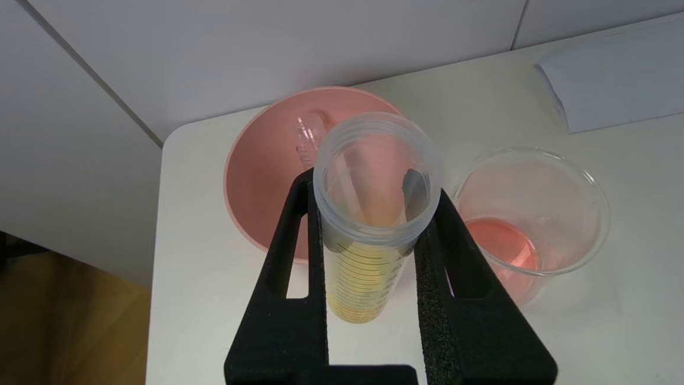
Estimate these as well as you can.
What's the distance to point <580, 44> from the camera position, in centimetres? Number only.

38.6

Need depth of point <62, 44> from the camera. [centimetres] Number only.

30.3

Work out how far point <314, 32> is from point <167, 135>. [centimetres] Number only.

20.8

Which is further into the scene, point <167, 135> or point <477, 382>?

point <167, 135>

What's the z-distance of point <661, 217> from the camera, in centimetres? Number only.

30.6

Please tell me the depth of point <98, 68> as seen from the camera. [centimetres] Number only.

32.9

